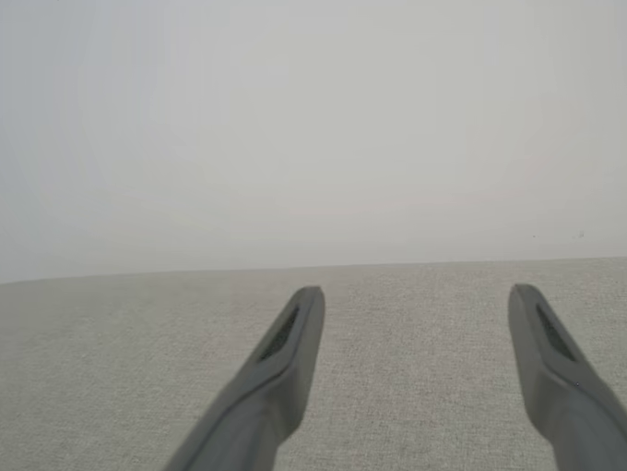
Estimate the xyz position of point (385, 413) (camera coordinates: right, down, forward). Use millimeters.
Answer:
(46, 113, 288)

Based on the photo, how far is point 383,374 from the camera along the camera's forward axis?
1.045ft

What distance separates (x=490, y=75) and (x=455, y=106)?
57 mm

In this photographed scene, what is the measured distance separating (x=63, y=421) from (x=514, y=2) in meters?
0.58

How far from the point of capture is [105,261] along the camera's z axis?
789mm

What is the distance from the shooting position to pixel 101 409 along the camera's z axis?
36.2 centimetres

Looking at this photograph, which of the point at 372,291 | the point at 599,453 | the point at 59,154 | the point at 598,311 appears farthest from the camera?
the point at 59,154

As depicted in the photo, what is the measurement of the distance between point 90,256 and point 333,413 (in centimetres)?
61.5

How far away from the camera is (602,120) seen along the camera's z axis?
502mm

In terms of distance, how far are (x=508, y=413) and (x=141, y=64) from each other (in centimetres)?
60.0

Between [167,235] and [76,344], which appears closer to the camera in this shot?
[76,344]

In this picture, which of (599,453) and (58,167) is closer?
(599,453)

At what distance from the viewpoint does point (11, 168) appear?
2.460ft

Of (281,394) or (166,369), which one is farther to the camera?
(166,369)

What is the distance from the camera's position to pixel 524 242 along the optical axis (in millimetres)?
600

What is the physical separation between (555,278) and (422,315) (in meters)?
0.13

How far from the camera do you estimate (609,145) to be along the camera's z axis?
0.51 meters

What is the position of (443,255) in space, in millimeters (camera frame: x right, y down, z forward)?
(190, 30, 644)

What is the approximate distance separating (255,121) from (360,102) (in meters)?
0.14

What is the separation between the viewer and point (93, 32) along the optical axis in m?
0.63

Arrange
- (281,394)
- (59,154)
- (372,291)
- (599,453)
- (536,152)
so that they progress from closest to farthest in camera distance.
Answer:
(599,453), (281,394), (372,291), (536,152), (59,154)

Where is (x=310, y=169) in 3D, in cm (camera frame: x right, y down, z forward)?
(-0.3, -9.1, 64.1)

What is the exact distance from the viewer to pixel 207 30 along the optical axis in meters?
0.59
